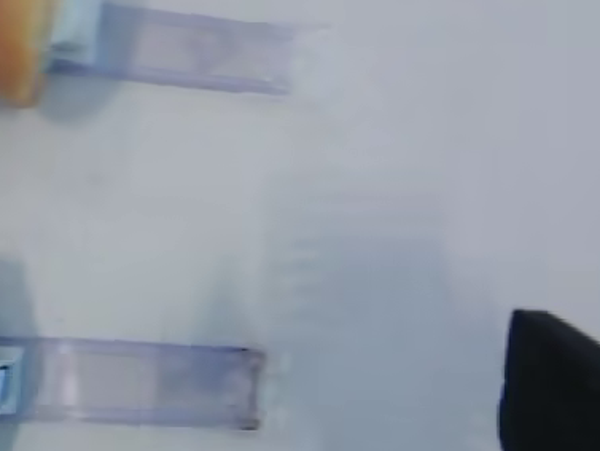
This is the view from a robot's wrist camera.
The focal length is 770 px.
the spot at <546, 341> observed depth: 11.0 cm
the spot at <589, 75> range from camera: 38.7 cm
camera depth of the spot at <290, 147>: 35.5 cm
